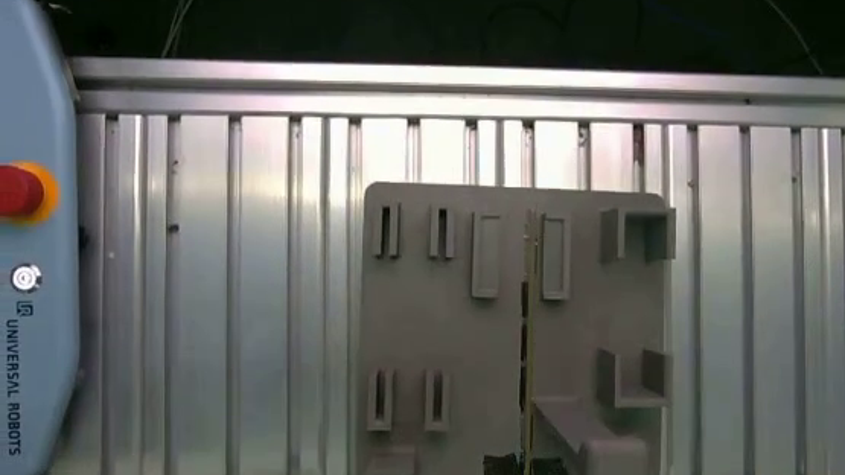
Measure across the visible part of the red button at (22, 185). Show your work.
Physical size ≈ 2.7 cm
Edges: (22, 169), (22, 216)
Size in the image = 216 - 169 = 47 px
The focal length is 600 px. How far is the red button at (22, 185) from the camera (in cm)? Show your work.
Depth = focal length * physical size / size in the image = 600 * 2.7 / 47 = 34.5 cm
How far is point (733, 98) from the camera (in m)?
0.437
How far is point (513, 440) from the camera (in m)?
0.401
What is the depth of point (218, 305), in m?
0.398
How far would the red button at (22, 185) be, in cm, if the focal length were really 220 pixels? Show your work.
Depth = focal length * physical size / size in the image = 220 * 2.7 / 47 = 12.6 cm
